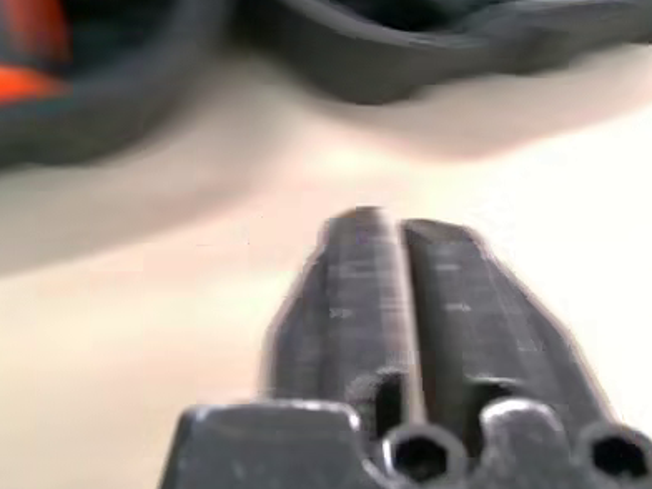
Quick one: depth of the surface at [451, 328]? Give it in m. ~0.069 m
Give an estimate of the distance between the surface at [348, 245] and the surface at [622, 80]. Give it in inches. ~5.0 in
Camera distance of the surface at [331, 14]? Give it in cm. ~13.2 cm
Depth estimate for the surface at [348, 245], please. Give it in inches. ~3.3 in
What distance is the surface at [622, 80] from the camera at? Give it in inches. ~6.8 in
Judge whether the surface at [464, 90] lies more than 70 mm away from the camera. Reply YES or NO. YES
